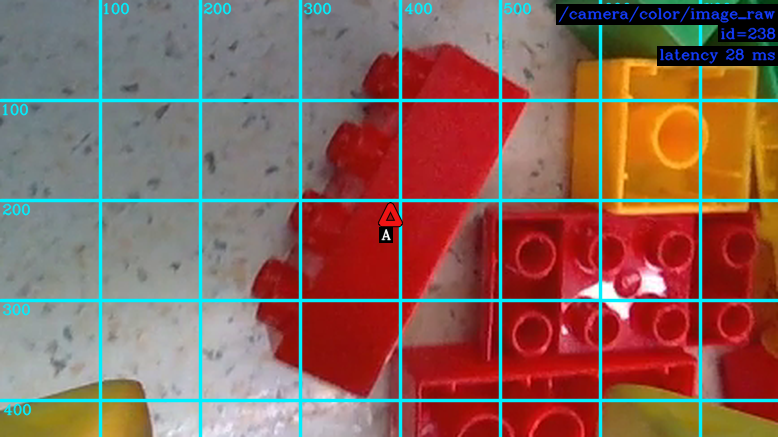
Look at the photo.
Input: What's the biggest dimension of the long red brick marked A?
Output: 6.3 centimeters
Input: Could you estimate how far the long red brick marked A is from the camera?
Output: 12.3 centimeters
